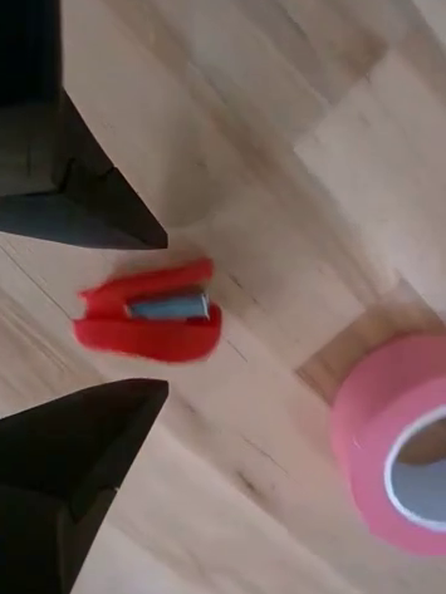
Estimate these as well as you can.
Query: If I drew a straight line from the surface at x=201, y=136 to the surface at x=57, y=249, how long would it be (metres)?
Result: 0.053 m
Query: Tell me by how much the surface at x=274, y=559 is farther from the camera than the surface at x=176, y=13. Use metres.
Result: 0.061 m
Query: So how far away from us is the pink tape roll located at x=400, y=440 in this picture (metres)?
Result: 0.108 m
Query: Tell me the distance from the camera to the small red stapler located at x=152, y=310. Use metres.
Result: 0.108 m
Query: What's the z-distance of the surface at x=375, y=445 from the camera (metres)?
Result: 0.110 m
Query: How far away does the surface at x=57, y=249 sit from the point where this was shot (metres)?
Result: 0.118 m
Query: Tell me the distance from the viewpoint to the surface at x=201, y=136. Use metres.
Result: 0.107 m
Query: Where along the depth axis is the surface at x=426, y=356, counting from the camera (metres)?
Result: 0.110 m
